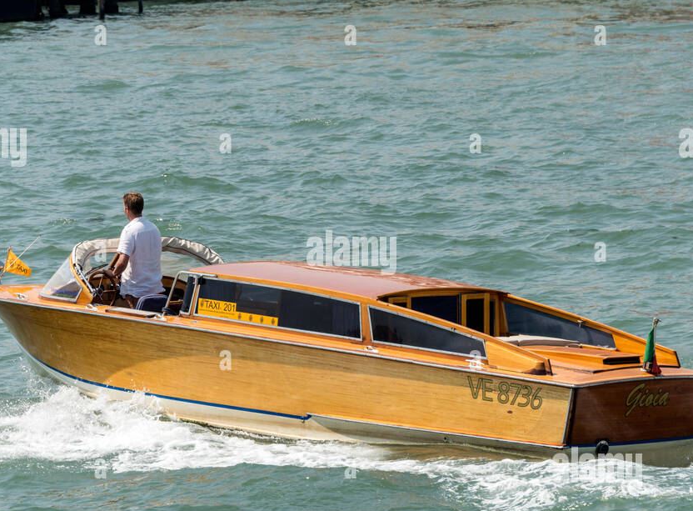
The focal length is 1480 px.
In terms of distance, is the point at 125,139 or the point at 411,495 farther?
the point at 125,139

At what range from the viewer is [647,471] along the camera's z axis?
35.5 feet

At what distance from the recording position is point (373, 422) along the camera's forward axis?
37.8 feet

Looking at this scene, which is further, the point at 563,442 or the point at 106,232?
the point at 106,232

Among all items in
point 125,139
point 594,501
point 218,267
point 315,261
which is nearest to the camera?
point 594,501

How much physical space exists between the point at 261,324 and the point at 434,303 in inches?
54.9

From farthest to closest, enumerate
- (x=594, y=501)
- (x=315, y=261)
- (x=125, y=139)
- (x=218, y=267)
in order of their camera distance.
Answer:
(x=125, y=139), (x=315, y=261), (x=218, y=267), (x=594, y=501)

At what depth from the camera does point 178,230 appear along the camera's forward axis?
1958cm

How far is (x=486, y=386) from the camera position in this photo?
10.9 m

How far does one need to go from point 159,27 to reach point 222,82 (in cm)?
1234

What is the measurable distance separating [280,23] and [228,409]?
32310 mm

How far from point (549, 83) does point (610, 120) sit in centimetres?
426

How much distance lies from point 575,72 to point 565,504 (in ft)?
71.8

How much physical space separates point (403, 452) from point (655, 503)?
2099mm

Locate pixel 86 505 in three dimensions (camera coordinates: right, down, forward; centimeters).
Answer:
(-192, 185, 1091)

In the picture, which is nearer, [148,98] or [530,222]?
[530,222]

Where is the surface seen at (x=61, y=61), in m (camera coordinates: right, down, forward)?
(-7.08, -4.82, 36.90)

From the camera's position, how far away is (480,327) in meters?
12.0

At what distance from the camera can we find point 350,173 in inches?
890

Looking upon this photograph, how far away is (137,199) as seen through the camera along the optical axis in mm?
12732

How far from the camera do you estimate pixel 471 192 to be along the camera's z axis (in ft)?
69.2

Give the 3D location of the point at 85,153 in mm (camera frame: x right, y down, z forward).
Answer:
(-4385, -1705, 24923)

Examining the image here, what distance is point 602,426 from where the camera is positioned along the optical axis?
421 inches
